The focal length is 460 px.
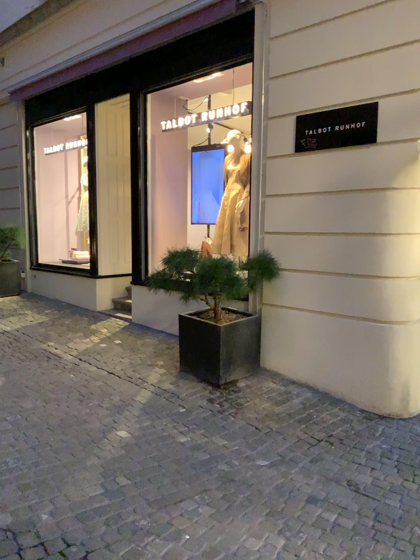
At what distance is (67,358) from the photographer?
16.0 feet

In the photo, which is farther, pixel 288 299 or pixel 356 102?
pixel 288 299

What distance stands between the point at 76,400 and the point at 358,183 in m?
3.03

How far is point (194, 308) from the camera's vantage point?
15.3ft

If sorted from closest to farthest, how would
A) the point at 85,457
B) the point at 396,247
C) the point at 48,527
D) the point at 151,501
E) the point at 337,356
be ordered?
the point at 48,527
the point at 151,501
the point at 85,457
the point at 396,247
the point at 337,356

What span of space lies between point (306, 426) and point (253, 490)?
107cm

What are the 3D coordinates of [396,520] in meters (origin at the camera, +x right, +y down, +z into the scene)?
(1.02, 1.35, 2.53)

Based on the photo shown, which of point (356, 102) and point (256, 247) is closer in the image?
point (356, 102)

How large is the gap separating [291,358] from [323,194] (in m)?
1.64

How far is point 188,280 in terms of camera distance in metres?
4.19

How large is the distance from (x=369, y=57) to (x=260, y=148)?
1292 mm

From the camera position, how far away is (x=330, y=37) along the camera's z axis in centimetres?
413

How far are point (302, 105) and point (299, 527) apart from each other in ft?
11.6

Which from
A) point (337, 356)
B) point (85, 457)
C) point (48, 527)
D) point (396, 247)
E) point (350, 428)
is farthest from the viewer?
point (337, 356)

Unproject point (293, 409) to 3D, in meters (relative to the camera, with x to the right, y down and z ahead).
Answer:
(0.71, 1.15, 3.93)

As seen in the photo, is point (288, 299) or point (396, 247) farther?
point (288, 299)

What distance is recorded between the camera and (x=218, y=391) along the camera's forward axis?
4.24 meters

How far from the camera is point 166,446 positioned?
3160mm

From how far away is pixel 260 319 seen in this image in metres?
4.83

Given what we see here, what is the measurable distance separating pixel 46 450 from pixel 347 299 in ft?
9.06

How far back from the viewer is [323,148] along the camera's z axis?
4.26 meters

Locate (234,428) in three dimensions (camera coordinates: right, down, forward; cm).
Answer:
(19, 118, 352)

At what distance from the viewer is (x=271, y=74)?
4.61 m
